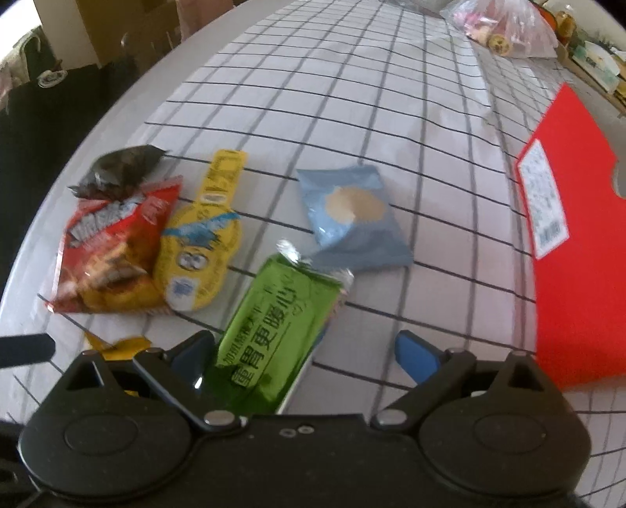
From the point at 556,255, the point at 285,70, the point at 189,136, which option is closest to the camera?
the point at 556,255

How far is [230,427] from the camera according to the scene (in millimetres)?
53

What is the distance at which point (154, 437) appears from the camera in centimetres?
4.5

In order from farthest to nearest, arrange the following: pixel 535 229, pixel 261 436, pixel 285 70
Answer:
pixel 285 70
pixel 535 229
pixel 261 436

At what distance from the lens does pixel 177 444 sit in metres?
0.045

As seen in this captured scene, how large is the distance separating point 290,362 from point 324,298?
37mm

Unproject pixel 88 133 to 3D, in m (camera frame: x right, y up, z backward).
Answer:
(-0.452, 0.273, -0.426)

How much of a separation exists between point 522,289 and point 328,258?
5.64 inches

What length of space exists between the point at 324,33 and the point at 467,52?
227mm

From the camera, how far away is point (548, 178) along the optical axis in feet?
0.525

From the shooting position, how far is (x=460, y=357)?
79mm

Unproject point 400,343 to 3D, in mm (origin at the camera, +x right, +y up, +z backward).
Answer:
(43, -36, -128)

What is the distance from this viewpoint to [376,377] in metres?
0.147

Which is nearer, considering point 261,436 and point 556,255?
point 261,436

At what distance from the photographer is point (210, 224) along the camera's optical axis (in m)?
0.173

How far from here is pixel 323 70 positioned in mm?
267

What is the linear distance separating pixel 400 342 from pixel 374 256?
0.052 metres

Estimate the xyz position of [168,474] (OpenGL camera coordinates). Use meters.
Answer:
(-0.024, -0.037, -0.037)

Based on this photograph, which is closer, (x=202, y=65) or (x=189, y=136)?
(x=189, y=136)

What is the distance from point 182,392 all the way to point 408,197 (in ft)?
0.606

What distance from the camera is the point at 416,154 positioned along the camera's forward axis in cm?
21.3

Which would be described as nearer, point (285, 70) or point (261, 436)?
point (261, 436)

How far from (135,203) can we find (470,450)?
0.202 metres
